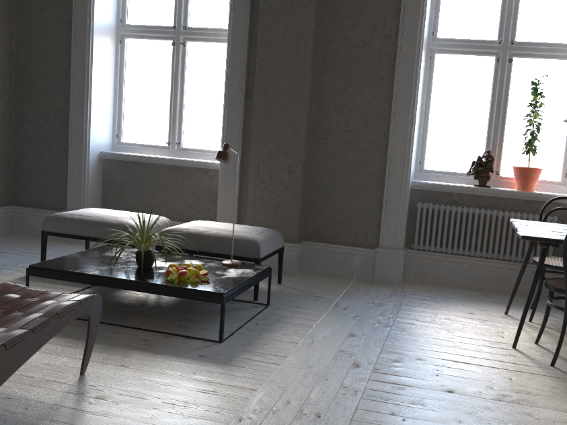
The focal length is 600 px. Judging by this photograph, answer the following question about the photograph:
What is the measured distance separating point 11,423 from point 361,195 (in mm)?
3370

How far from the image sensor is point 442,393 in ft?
9.58

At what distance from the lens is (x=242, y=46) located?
5.31 meters

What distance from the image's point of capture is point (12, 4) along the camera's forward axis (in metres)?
5.96

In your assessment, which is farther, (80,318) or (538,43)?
(538,43)

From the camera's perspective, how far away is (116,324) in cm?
366

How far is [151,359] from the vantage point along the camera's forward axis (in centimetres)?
318

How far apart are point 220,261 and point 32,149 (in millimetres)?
2895

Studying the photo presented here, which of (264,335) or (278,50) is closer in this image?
(264,335)

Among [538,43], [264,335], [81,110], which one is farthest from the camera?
[81,110]

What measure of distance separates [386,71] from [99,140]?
9.56 feet

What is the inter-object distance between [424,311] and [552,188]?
5.64ft

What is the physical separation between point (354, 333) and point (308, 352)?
1.61 feet

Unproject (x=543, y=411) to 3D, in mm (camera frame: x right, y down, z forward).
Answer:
(1246, 957, 2769)

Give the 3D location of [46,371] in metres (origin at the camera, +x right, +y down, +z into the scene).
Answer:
(-1.13, 0.76, 2.96)

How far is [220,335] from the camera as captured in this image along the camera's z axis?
11.4 ft

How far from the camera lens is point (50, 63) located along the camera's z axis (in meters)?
5.94

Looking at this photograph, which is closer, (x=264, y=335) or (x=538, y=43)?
(x=264, y=335)

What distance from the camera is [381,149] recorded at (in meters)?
5.06

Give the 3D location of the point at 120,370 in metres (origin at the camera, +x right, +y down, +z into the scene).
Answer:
(-0.80, 0.78, 3.02)

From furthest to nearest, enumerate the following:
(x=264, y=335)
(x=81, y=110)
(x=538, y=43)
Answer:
(x=81, y=110) → (x=538, y=43) → (x=264, y=335)

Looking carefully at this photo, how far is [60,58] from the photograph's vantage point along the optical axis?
5903mm

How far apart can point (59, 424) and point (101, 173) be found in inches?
157
